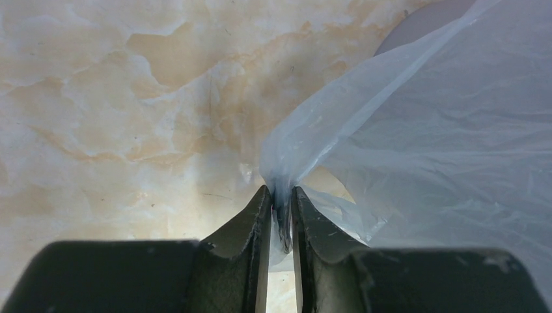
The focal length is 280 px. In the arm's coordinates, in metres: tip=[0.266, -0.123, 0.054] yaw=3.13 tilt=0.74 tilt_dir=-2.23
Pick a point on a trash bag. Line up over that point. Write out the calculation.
Trash bag: pixel (426, 128)
Where the gripper would land: (273, 187)
Gap right in the image ≈ 0.141 m
Gap up in the image ≈ 0.019 m
Image right, in the arm's axes = (cos(yaw), sin(yaw)) = (cos(3.13), sin(3.13)) = (-1.000, 0.012)
Image up, in the arm's axes = (-sin(yaw), cos(yaw)) = (-0.012, -1.000)
Move = gap right · image right + gap up · image up = 0.141 · (-1.000, 0.012) + 0.019 · (-0.012, -1.000) = (-0.141, -0.017) m
New position = tip + move = (0.266, -0.123) + (-0.141, -0.017) = (0.125, -0.140) m
Distance to move = √((-0.141)² + (-0.017)²) = 0.142 m
Lined up to begin with (within 0.02 m)? 0.142 ≥ 0.02, so no
